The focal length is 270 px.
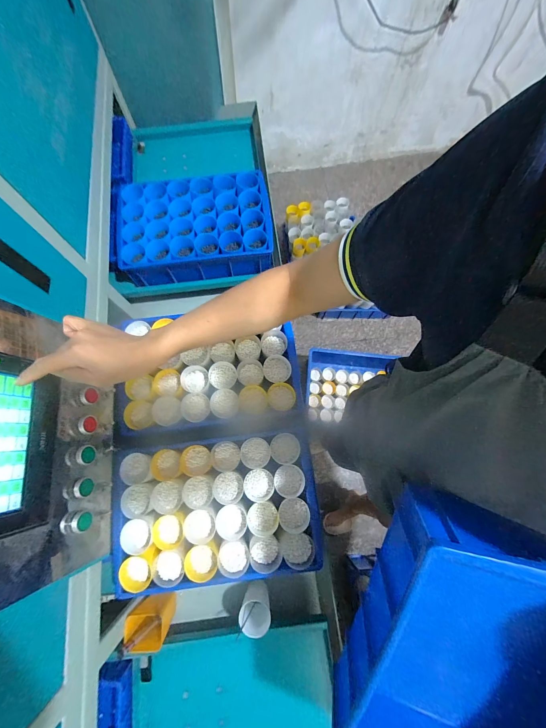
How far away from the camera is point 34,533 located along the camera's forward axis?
0.300m

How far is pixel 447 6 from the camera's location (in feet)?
3.658

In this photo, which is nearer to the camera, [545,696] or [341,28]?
[545,696]

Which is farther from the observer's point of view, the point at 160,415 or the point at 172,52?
the point at 172,52

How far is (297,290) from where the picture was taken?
1.102ft

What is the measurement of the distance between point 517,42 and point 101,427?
2.168 meters

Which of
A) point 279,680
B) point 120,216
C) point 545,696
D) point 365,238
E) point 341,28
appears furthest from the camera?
point 341,28

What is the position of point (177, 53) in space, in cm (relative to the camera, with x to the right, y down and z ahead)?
(-34.7, -111.1, 99.4)

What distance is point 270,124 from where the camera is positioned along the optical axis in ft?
4.451

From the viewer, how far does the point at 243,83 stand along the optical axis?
1163 mm

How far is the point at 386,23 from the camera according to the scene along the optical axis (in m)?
1.135

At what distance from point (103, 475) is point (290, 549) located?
0.369m

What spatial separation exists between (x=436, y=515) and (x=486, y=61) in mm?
1989

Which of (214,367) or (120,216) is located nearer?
(214,367)

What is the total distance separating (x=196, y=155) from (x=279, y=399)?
0.885m

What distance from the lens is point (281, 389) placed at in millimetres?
601

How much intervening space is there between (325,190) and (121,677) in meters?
2.039

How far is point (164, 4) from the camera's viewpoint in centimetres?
88.6

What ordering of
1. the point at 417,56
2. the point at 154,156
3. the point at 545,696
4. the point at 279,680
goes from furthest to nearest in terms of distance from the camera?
the point at 417,56 → the point at 154,156 → the point at 279,680 → the point at 545,696

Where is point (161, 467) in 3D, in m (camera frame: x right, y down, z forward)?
(-0.240, 0.226, 0.553)

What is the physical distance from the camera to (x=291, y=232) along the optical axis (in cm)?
131.3

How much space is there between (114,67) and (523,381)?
1548mm

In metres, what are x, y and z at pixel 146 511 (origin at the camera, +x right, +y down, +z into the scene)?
(-0.262, 0.304, 0.525)
